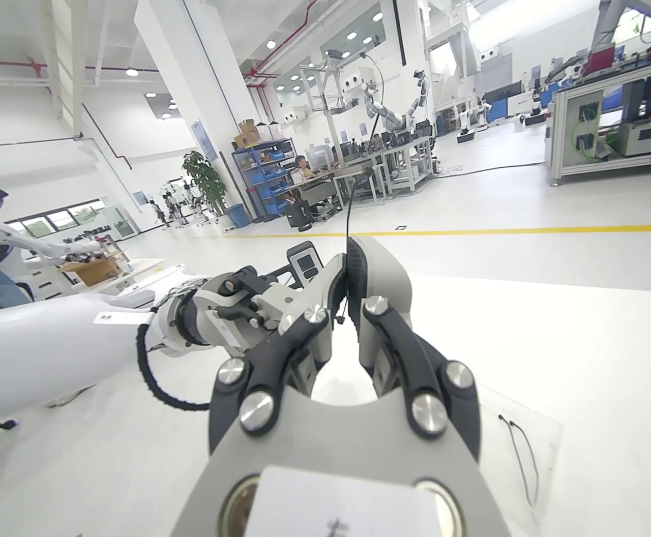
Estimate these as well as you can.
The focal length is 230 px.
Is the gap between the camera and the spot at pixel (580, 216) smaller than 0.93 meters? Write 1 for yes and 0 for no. 0
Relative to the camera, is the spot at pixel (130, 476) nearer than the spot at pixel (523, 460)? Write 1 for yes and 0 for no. 0
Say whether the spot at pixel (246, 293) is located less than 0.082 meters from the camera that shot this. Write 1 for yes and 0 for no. 0
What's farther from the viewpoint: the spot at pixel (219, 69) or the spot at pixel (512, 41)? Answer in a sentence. It's the spot at pixel (512, 41).
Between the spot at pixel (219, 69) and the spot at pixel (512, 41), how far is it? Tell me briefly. About 6.03 meters, straight-line.
